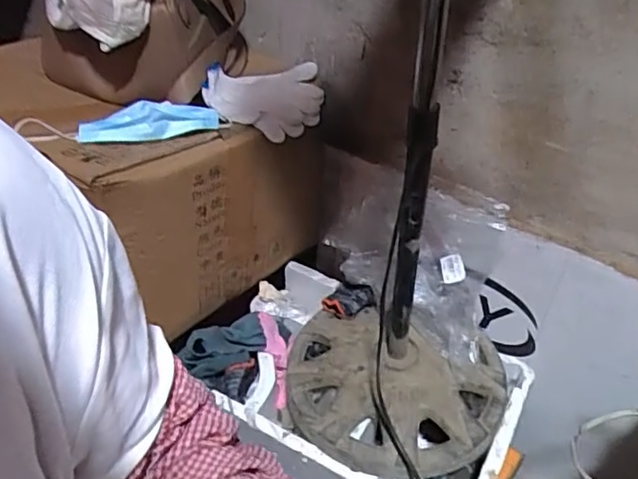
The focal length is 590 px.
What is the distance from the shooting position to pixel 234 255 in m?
0.817

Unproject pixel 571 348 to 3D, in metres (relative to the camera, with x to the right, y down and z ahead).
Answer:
(0.345, 0.150, 0.802)

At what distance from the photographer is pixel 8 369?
22.1cm

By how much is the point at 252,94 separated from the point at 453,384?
46.9 cm

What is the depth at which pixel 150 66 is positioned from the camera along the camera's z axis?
783 mm

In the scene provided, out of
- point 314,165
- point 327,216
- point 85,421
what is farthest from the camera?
point 327,216

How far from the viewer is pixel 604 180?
675 mm

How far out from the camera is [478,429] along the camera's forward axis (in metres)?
0.715

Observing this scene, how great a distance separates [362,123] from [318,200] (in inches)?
5.99

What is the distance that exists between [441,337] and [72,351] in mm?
587

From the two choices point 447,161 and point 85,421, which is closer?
point 85,421

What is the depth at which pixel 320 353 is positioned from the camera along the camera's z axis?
80.7 centimetres

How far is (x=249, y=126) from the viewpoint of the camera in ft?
2.456

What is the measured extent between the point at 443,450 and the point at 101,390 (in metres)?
0.525

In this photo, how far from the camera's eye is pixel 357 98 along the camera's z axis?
0.849m

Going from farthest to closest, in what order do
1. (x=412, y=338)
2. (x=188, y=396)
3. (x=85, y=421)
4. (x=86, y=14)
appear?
(x=412, y=338) > (x=86, y=14) > (x=188, y=396) > (x=85, y=421)

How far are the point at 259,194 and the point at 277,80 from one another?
16.7cm

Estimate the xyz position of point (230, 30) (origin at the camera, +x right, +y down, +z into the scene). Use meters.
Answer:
(-0.127, -0.299, 0.842)

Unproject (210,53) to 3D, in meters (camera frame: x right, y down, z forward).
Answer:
(-0.156, -0.267, 0.845)

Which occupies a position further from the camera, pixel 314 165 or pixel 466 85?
pixel 314 165

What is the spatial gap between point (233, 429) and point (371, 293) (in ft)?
1.619

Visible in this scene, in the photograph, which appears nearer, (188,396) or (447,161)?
(188,396)

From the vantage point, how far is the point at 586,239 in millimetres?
719
